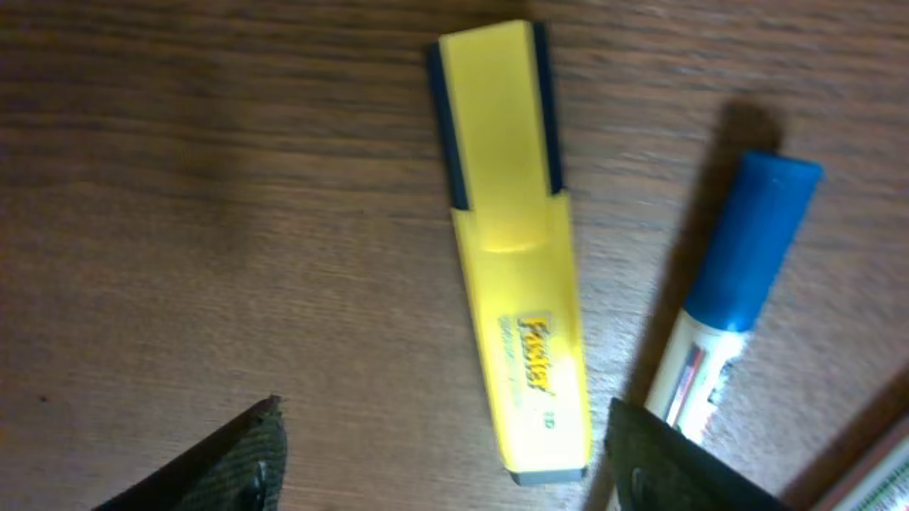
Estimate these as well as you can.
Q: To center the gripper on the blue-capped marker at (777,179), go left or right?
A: right
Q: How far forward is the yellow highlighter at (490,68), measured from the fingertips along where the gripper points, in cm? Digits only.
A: 2.0
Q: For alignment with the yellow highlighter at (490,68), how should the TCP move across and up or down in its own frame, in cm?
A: right: 0.7, then up: 6.7
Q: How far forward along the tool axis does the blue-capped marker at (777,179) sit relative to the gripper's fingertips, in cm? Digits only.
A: 1.8
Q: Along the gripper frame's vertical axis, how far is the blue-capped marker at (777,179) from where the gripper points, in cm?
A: up: 4.7
